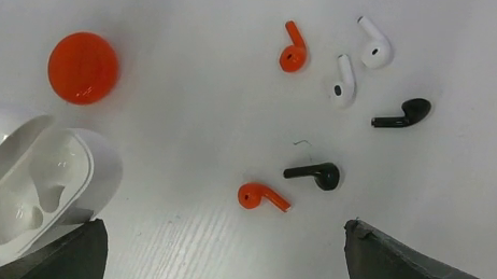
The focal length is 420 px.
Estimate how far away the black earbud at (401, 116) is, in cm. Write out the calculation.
Real span: about 2.8 cm
Edges: (382, 127), (429, 102)
Span in pixels = sqrt((429 - 382)^2 + (127 - 102)^2) = 53 px
Distance from the camera = focal length * real span / span in pixels = 420 * 2.8 / 53 = 22.2 cm
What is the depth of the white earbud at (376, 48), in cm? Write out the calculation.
Real span: about 2.6 cm
Edges: (374, 25), (378, 68)
Span in pixels = sqrt((378 - 374)^2 + (68 - 25)^2) = 43 px
Distance from the camera = focal length * real span / span in pixels = 420 * 2.6 / 43 = 25.4 cm
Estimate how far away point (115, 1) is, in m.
0.29
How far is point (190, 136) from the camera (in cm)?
27.3
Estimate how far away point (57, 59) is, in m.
0.28
